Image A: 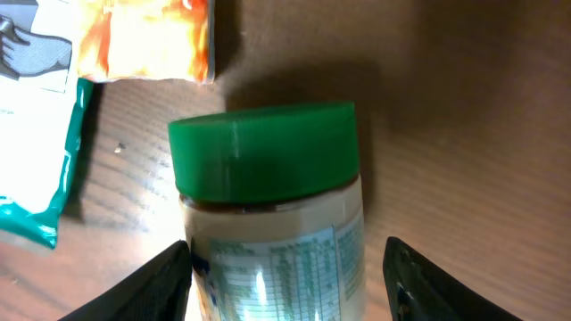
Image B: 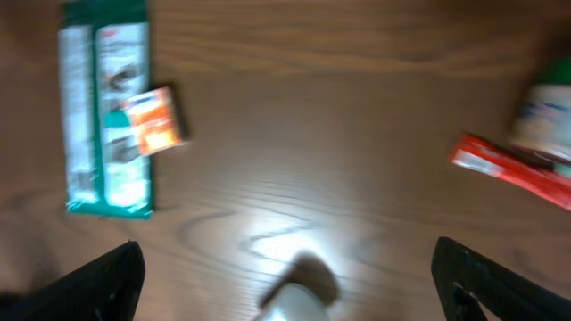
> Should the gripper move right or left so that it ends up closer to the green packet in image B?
Left.
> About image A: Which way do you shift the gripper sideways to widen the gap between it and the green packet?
Right.
